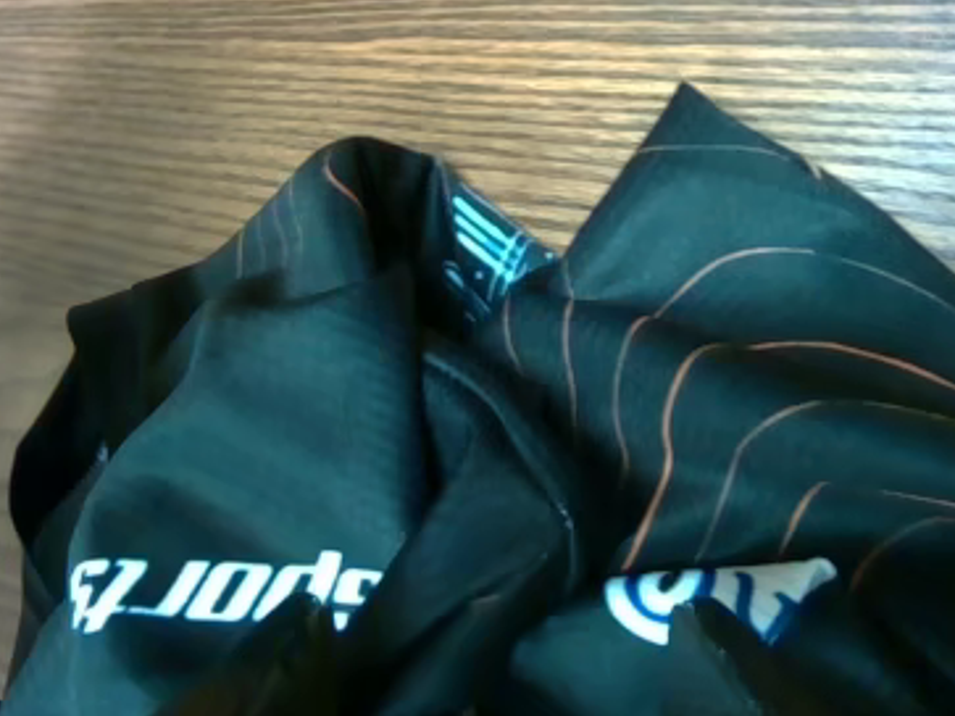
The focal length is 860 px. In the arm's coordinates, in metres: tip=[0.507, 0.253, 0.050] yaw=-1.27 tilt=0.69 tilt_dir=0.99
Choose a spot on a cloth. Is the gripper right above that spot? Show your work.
Cloth: pixel (666, 517)
Going straight down, the gripper lands at: (568, 604)
Error right in the picture ≈ 0.007 m
Error up in the picture ≈ 0.010 m
Picture right, in the arm's axes = (cos(yaw), sin(yaw)) = (cos(-1.27), sin(-1.27)) = (0.296, -0.955)
Picture up, in the arm's axes = (-sin(yaw), cos(yaw)) = (0.955, 0.296)
Move = error right × picture right + error up × picture up = 0.007 × (0.296, -0.955) + 0.010 × (0.955, 0.296) = (0.012, -0.004) m
Goal = tip + move = (0.507, 0.253) + (0.012, -0.004) = (0.519, 0.249) m
Distance to move = √(0.012² + (-0.004)²) = 0.013 m
Lined up (within 0.02 m)? 0.013 < 0.02, so yes
